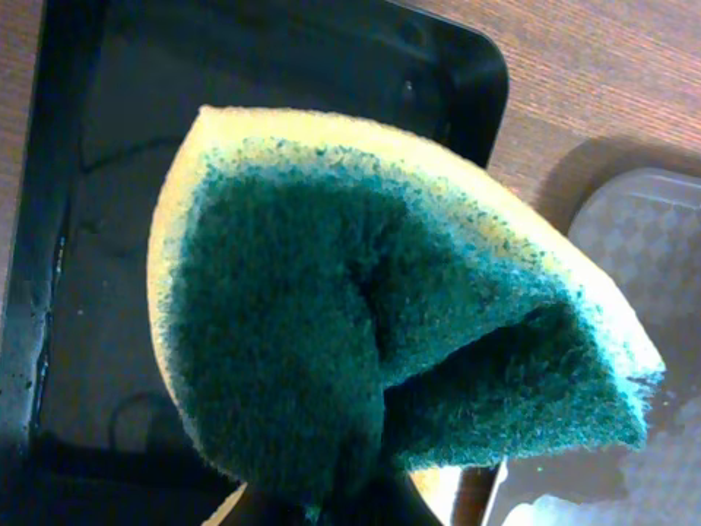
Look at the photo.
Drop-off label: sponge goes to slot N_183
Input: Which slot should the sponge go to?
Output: The sponge should go to slot N_183.
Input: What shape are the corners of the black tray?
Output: The tray corner in view is rounded.
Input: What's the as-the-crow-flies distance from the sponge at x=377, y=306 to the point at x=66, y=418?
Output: 240 mm
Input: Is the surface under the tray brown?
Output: Yes, it's brown.
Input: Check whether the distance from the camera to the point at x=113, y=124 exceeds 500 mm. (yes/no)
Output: No
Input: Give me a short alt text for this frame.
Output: Gripper pinching a sponge over a black tray
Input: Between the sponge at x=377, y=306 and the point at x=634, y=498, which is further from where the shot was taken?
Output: The point at x=634, y=498
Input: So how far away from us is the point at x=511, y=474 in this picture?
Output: 320 mm
